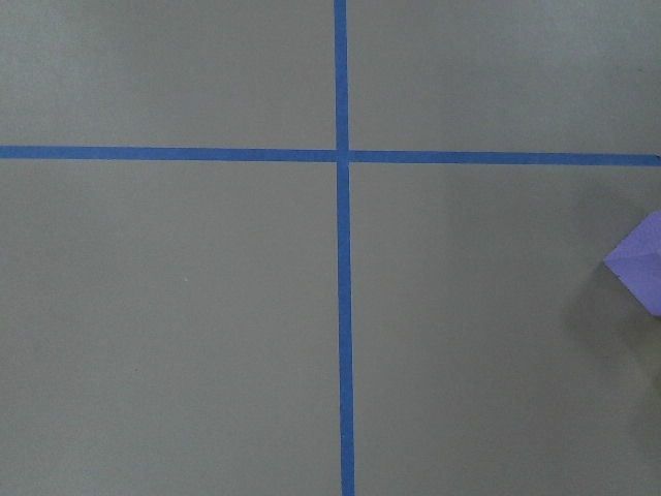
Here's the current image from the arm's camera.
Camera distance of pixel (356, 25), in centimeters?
39.2 centimeters
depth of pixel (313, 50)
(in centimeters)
38.6 centimeters
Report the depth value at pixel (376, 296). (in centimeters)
36.9 centimeters
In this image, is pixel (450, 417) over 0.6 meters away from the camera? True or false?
false
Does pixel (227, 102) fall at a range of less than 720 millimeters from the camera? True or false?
true
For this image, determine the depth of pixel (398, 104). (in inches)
15.2 inches
